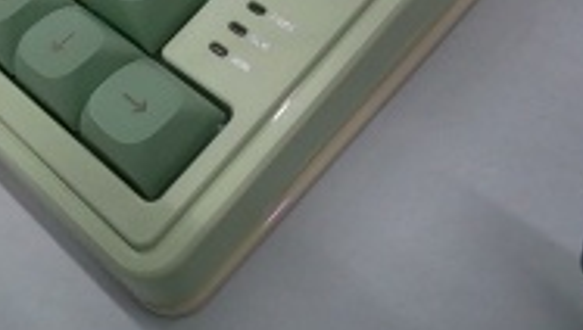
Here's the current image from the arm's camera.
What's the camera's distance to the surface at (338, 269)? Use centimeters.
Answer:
12.1
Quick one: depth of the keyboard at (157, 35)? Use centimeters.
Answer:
11.4
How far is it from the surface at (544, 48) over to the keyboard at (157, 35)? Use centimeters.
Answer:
7.4
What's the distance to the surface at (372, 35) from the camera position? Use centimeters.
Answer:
11.3
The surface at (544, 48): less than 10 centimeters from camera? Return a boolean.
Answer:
False
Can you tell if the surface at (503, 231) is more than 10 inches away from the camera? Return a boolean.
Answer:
False
